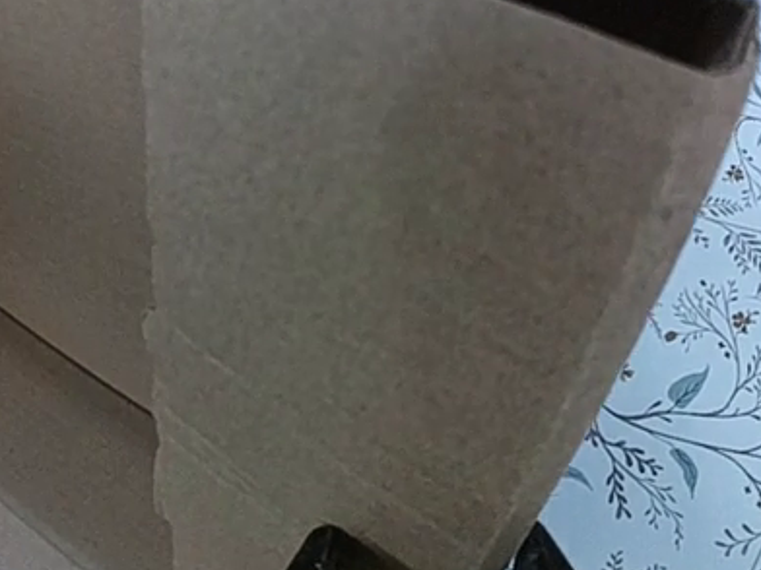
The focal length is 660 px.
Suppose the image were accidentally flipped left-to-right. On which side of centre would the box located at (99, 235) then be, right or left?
Right
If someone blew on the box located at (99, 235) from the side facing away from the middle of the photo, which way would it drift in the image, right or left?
Right
